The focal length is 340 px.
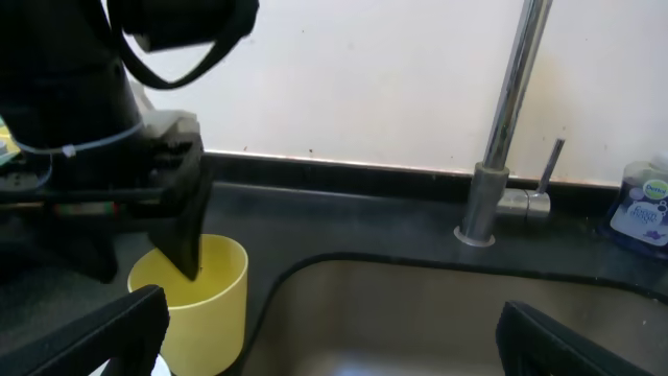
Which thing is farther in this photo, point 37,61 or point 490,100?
point 490,100

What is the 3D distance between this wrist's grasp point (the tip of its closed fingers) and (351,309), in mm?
246

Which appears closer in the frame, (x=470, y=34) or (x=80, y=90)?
(x=80, y=90)

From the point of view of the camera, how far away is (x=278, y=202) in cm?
46.6

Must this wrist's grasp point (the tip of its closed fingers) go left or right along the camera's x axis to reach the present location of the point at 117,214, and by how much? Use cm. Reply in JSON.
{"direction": "left", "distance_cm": 11.1}

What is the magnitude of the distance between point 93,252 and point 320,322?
19.2cm

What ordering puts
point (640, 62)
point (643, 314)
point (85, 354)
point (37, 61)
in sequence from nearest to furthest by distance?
1. point (85, 354)
2. point (37, 61)
3. point (643, 314)
4. point (640, 62)

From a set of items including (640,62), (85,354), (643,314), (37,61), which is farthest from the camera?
(640,62)

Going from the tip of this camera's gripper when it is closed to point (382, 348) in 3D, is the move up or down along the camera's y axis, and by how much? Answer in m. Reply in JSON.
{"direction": "down", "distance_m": 0.104}

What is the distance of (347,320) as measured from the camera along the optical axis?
1.057ft

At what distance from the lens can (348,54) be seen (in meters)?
0.447

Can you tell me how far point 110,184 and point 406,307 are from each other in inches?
10.93

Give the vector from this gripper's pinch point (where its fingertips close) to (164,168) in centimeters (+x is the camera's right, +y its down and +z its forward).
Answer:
(-9.0, -4.7, 8.5)

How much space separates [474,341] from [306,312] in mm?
162

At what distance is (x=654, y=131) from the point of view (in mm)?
438

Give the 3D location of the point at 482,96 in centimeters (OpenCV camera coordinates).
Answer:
(19.8, -12.5, 44.9)

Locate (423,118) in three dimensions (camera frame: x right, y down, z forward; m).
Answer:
(0.125, -0.100, 0.468)

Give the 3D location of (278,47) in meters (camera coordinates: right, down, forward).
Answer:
(-0.072, -0.191, 0.452)

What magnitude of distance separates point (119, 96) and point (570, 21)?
0.475 meters

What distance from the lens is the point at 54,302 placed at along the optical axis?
30.3 cm

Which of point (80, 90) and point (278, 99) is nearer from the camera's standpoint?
point (80, 90)

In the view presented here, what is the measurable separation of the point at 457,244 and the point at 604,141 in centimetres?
25.9

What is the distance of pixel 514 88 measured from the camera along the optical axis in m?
0.338

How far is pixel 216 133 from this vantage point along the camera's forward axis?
0.508 m

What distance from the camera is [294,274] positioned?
1.138 ft

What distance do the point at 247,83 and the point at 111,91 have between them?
32.8 cm

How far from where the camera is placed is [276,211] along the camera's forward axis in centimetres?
44.5
